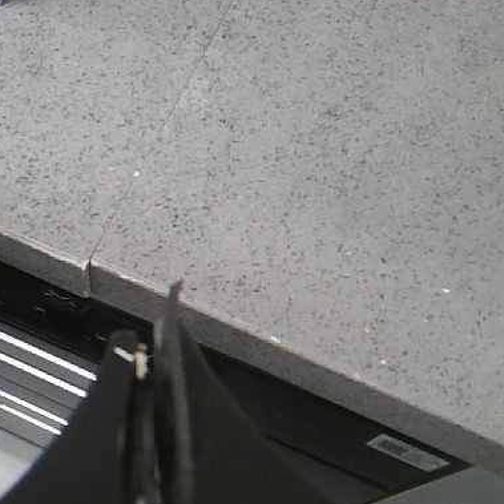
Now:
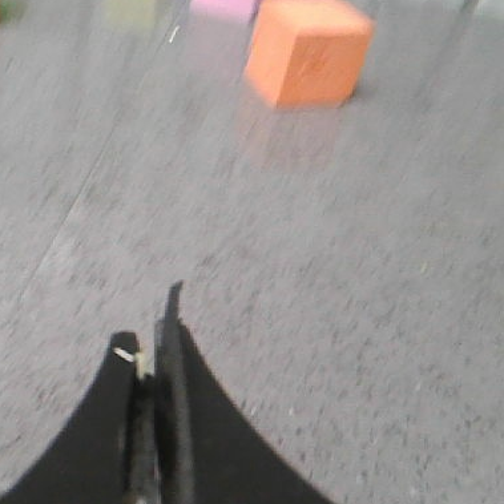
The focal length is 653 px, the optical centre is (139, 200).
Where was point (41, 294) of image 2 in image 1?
[180, 128]
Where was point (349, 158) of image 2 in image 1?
[500, 6]
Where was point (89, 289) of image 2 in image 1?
[222, 127]
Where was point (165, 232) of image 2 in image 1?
[296, 76]
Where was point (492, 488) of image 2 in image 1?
out of view
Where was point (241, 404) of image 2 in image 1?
[339, 246]
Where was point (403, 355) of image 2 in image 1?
[495, 221]
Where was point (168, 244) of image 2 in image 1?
[297, 89]
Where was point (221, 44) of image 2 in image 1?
out of view
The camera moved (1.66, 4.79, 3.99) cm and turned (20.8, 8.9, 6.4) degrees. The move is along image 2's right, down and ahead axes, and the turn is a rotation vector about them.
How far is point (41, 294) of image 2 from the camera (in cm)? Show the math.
Match in image 1: (180, 128)
Lens distortion: small
With the camera's turn undone = (180, 128) rotated by (-20.8, -8.9, -6.4) degrees = (82, 371)
Parallax in y = 371 - 294 = 77 px
Pixels from centre = 371 - 200 = 171 px
Depth = (focal length * move down - pixels from centre * move ahead) / parallax = (653 * 4.79 - 171 * 3.99) / 77 = (3127.87 - 682.29) / 77 = 2445.58 / 77 = 31.8 cm
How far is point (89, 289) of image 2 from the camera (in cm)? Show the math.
Match in image 1: (222, 127)
Lens distortion: small
With the camera's turn undone = (222, 127) rotated by (-20.8, -8.9, -6.4) degrees = (125, 364)
Parallax in y = 364 - 289 = 75 px
Pixels from centre = 364 - 200 = 164 px
Depth = (focal length * move down - pixels from centre * move ahead) / parallax = (653 * 4.79 - 164 * 3.99) / 75 = (3127.87 - 654.36) / 75 = 2473.51 / 75 = 33.0 cm
